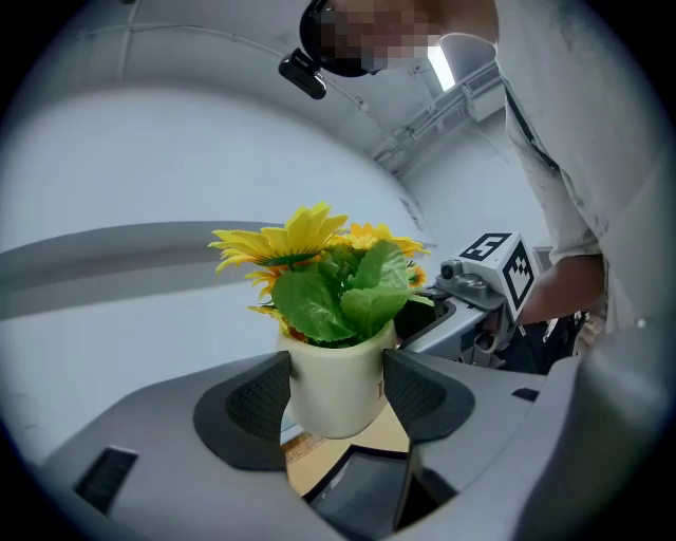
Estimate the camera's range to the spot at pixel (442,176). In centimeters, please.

Around 237.0 cm.

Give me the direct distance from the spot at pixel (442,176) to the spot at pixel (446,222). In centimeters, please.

Around 88.2 cm.

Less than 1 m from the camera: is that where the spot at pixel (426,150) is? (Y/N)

N.

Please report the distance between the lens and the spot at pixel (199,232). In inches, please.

Around 16.4 in.

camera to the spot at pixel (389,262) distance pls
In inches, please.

Around 3.8 in.

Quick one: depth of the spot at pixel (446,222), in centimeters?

Around 240.8 cm.

